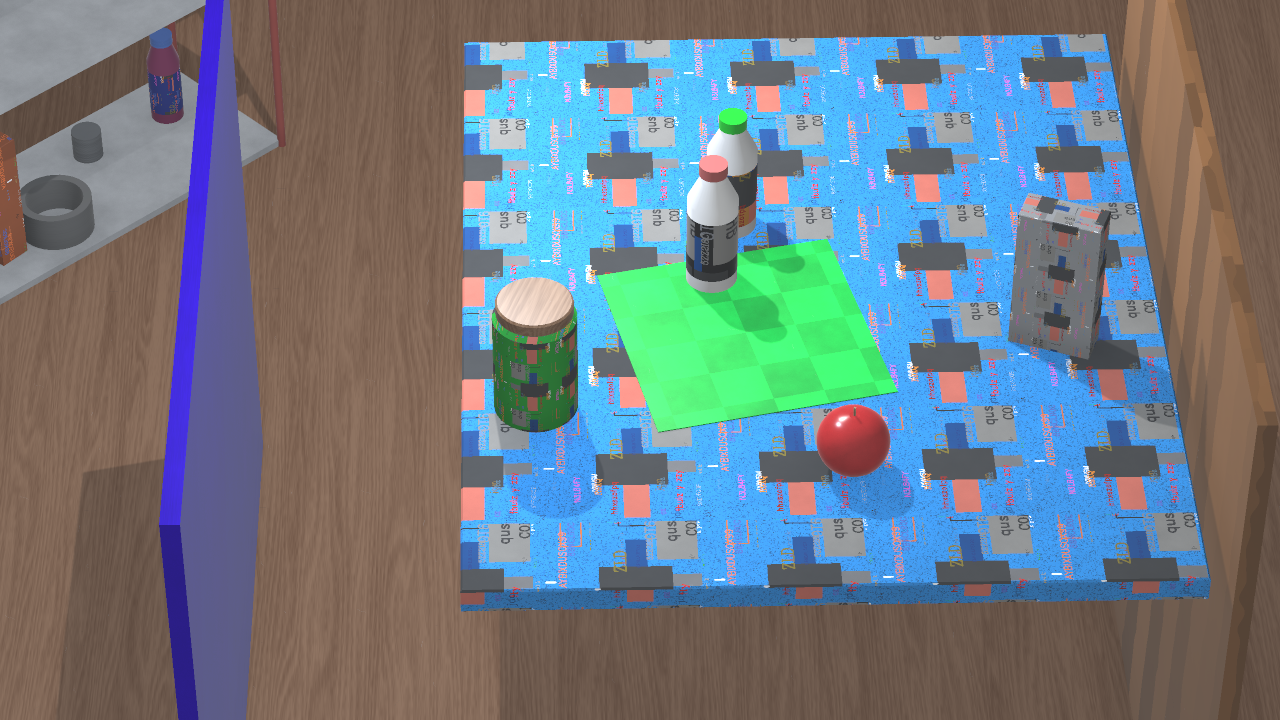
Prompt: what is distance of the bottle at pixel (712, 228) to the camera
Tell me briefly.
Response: About 4.29 metres from the camera.

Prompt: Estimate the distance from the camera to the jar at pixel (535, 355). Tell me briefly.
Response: 4.10 metres or so.

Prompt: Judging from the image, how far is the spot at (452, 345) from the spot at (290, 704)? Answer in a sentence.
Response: It comes to 0.66 metres.

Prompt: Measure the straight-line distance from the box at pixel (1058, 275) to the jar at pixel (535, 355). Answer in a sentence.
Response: The distance is about 0.55 metres.

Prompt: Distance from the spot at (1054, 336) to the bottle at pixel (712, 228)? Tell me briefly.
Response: Looks like 0.37 metres.

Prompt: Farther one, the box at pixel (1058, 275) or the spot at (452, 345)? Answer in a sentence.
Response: I think the spot at (452, 345).

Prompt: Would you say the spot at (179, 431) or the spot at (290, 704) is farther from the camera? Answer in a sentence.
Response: That's the spot at (290, 704).

